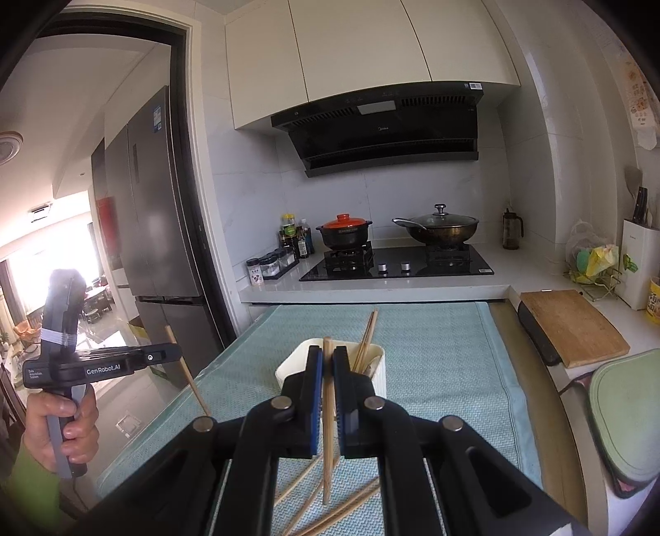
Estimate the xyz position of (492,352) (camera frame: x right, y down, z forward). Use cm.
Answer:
(39.5, 16.0, 49.3)

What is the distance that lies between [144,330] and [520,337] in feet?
7.019

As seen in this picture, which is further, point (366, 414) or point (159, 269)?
point (159, 269)

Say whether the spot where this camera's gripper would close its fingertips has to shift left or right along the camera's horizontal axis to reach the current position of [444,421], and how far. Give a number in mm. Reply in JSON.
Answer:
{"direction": "right", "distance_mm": 35}

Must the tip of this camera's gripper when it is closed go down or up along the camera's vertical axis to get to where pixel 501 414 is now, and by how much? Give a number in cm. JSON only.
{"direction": "down", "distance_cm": 19.7}

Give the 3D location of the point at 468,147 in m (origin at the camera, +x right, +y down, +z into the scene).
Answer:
(0.668, -0.648, 0.923)

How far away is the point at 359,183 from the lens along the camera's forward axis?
1.265 metres

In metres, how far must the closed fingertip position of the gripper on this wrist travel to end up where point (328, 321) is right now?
0.670

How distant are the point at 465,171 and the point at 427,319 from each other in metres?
0.862

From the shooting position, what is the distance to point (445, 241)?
2.880ft

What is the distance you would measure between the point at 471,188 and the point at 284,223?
1039 millimetres

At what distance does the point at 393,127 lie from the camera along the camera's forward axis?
0.944m

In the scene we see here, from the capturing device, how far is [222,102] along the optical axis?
0.863m

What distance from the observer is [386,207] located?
1269 millimetres

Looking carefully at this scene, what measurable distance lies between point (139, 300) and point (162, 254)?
57.5 cm

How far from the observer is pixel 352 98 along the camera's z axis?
0.787 metres

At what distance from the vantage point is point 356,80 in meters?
0.735

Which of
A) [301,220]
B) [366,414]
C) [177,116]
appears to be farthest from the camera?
[301,220]

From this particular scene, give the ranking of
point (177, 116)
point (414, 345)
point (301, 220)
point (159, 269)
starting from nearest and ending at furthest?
point (414, 345)
point (177, 116)
point (159, 269)
point (301, 220)

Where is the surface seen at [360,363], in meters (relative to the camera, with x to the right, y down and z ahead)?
(0.061, 0.139, 0.434)

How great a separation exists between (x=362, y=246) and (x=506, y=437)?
934mm

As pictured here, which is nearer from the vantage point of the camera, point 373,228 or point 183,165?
point 183,165

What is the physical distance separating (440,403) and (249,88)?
1340 mm

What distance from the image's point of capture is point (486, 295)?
0.698m

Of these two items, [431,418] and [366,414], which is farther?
[431,418]

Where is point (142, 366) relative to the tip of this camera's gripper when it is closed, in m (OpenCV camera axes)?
(-0.174, 0.040, 0.055)

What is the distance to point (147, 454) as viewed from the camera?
0.340 meters
